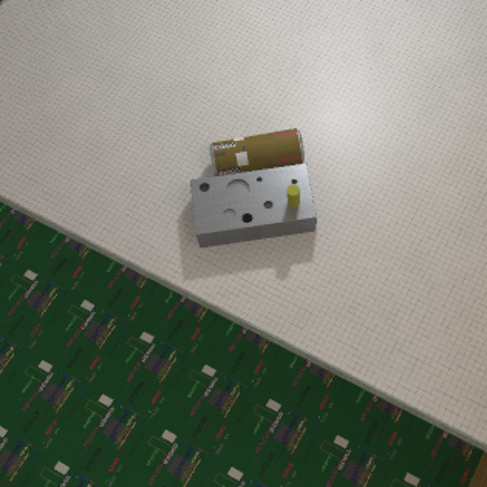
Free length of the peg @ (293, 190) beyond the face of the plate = 33 mm
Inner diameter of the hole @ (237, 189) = 33 mm
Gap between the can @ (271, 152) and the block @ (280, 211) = 9 mm
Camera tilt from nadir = 27°
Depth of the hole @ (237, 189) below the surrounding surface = 4 mm
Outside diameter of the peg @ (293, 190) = 18 mm
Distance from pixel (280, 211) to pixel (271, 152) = 94 mm
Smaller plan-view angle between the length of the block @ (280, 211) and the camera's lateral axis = 7°
